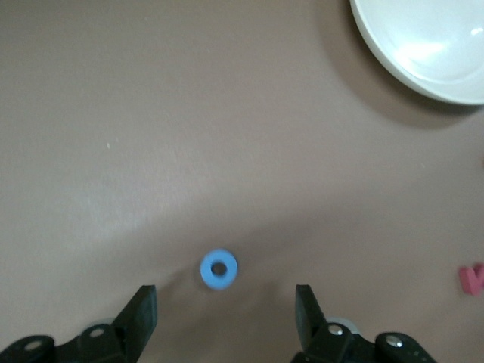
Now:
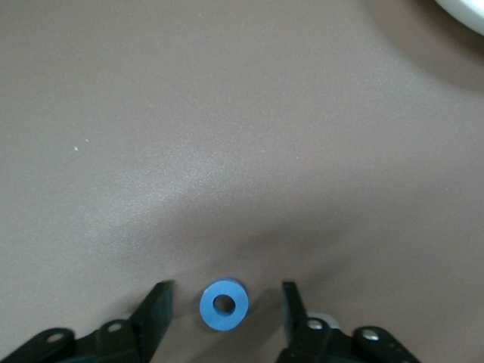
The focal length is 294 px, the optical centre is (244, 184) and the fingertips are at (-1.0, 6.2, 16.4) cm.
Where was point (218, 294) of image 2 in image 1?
[214, 261]
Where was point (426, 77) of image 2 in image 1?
[369, 110]
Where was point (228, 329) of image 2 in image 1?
[223, 288]
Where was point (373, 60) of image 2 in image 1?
[333, 96]
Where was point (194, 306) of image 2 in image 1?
[196, 271]
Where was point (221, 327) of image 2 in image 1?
[218, 287]
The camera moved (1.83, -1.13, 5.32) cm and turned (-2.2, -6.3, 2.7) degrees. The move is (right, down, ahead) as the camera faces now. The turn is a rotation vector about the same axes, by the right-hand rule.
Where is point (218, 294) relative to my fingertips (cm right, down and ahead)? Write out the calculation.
In image 1: (214, 261)
Lens distortion: small
Corrected for the turn = (214, 261) rotated by (2.2, 6.3, -2.7) degrees = (250, 249)
Parallax in y = 249 - 294 = -45 px
Pixels from centre = 249 - 184 = 65 px
Depth = (focal length · move down - pixels from centre · move ahead) / parallax = (294 · (-1.13) - 65 · 5.32) / (-45) = (-332.22 - 345.8) / (-45) = -678.02 / (-45) = 15.1 cm
Right of the camera = (x - centre x) · depth / focal length = (218 - 244) · 15.1 / 294 = -1.3 cm
Down from the camera = (y - centre y) · depth / focal length = (294 - 184) · 15.1 / 294 = 5.6 cm
Offset = (right, down, depth) - fingertips = (-1.3, 5.6, 15.1) - (-1.0, 6.2, 16.4) = (-0.3, -0.6, -1.3) cm
Would the fingertips close on that exact spot? yes
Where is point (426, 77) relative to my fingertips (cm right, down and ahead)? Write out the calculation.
In image 1: (369, 110)
Lens distortion: small
Corrected for the turn = (369, 110) rotated by (2.2, 6.3, -2.7) degrees = (407, 86)
Parallax in x = 407 - 426 = -19 px
Pixels from centre = 407 - 244 = 163 px
Depth = (focal length · move right - pixels from centre · move ahead) / parallax = (294 · 1.83 - 163 · 5.32) / (-19) = (538.02 - 867.16) / (-19) = -329.14 / (-19) = 17.3 cm
Right of the camera = (x - centre x) · depth / focal length = (426 - 244) · 17.3 / 294 = 10.7 cm
Down from the camera = (y - centre y) · depth / focal length = (77 - 184) · 17.3 / 294 = -6.3 cm
Offset = (right, down, depth) - fingertips = (10.7, -6.3, 17.3) - (-1.0, 6.2, 16.4) = (11.7, -12.5, 0.9) cm
Would the fingertips close on that exact spot? no
